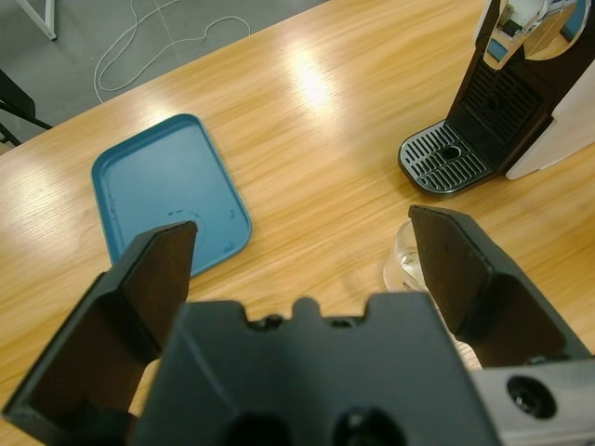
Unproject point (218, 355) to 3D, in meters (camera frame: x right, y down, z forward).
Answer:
(-0.015, 0.020, 0.049)

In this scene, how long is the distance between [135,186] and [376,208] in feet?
1.057

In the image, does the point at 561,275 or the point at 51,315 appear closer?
the point at 561,275

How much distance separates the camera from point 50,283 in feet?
1.121

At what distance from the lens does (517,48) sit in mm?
183

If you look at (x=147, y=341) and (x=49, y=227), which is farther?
(x=49, y=227)

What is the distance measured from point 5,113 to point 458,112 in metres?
2.544

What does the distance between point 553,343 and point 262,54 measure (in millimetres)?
507

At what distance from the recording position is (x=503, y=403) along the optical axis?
0.144 ft

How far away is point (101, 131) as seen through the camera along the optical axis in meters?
0.422

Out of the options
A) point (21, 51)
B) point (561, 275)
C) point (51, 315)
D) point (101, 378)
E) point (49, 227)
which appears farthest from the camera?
point (21, 51)

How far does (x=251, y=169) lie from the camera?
1.196 feet

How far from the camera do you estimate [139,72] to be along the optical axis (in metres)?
1.608

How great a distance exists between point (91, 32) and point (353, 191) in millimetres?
2550

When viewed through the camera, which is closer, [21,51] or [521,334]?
[521,334]

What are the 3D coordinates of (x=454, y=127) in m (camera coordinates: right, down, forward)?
(0.171, -0.128, 0.312)

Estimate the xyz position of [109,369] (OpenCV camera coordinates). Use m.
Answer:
(-0.050, 0.033, 0.071)

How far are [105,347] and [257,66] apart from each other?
46.7 cm

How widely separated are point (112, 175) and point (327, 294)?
1.128 ft

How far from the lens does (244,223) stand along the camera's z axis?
0.335m

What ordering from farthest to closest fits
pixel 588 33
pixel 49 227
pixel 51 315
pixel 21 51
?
pixel 21 51, pixel 49 227, pixel 51 315, pixel 588 33

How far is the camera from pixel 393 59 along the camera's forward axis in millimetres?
399

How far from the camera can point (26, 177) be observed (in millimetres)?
408
